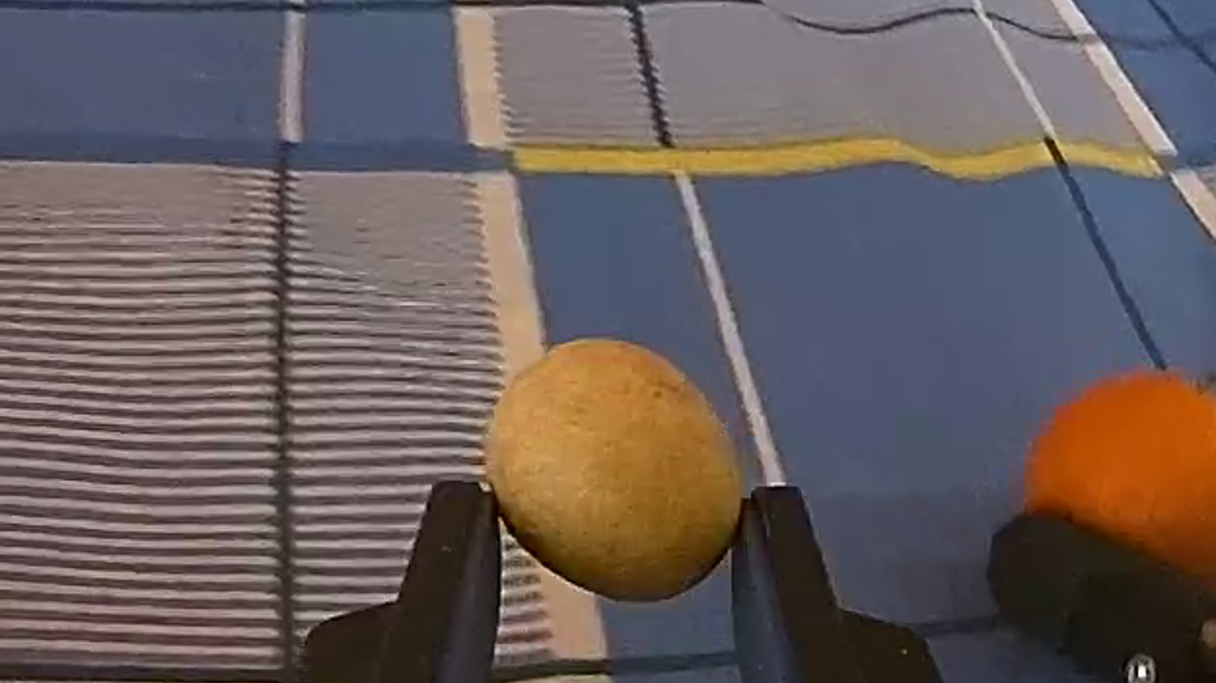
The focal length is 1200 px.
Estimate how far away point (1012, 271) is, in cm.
23.7
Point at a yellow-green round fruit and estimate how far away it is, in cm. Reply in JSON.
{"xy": [613, 477], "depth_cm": 11.2}
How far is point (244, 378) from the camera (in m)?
0.19
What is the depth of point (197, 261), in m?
0.20
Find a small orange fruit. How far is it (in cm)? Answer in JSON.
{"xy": [1143, 460], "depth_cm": 15.9}
